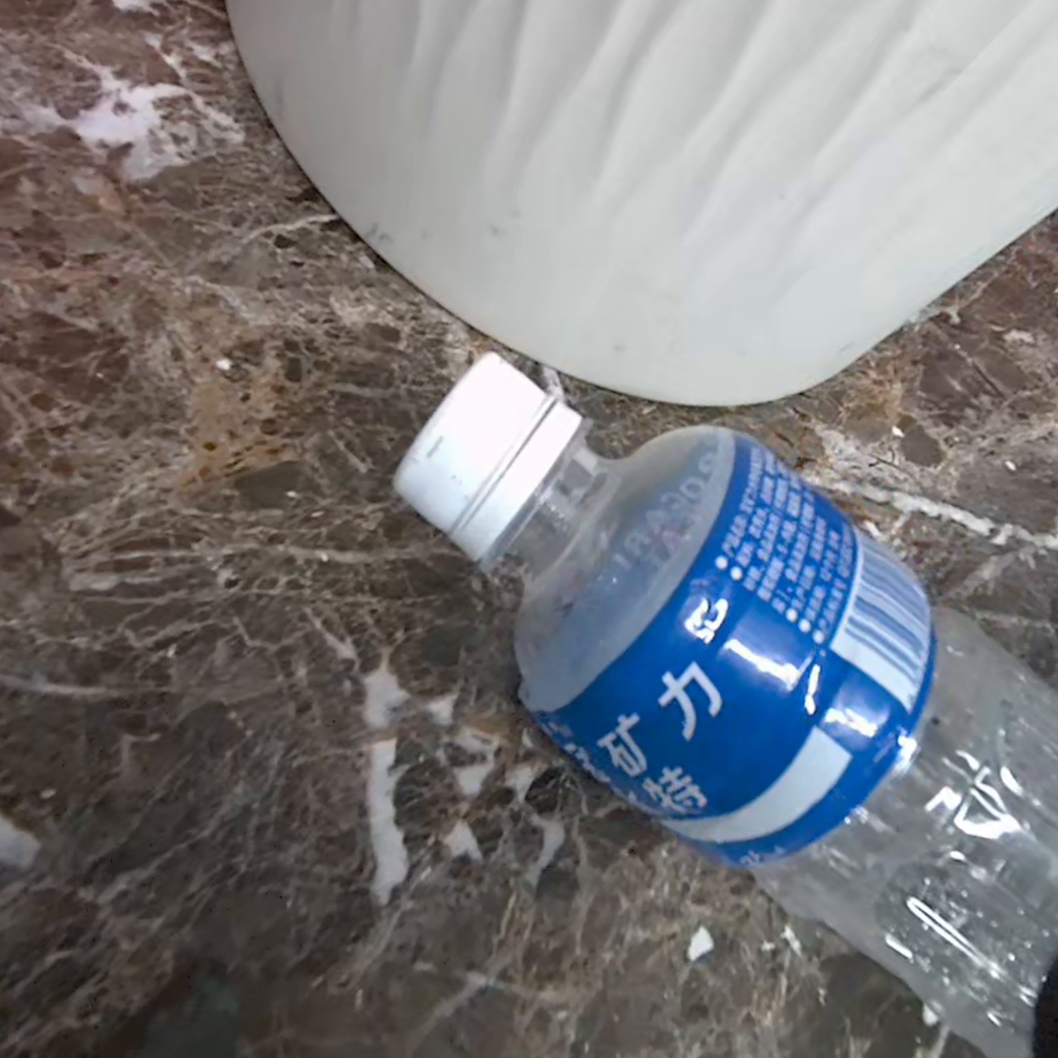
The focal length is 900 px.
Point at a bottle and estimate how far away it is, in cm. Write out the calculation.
Pixel: (750, 675)
Edges: (696, 849), (916, 581)
Apparent size = sqrt((916 - 696)^2 + (849 - 581)^2) = 347 px
True size ≈ 5.7 cm
Distance = focal length * true size / apparent size = 900 * 5.7 / 347 = 14.8 cm
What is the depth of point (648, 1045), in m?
0.165
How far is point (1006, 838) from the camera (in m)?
0.147
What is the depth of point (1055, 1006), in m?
0.091
